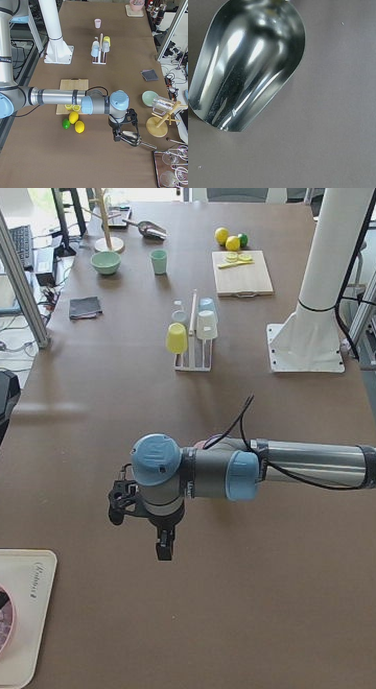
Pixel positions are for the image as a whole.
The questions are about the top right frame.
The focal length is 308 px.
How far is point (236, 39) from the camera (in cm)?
31.5
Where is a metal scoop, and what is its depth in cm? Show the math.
Pixel: (246, 68)
Endpoints: (210, 21), (303, 52)
Size in the image = sqrt((303 - 210)^2 + (52 - 21)^2) = 98 px
Actual size: about 9.6 cm
Depth = focal length * actual size / size in the image = 308 * 9.6 / 98 = 30.2 cm
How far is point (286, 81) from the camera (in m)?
0.313
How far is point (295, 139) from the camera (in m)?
0.345
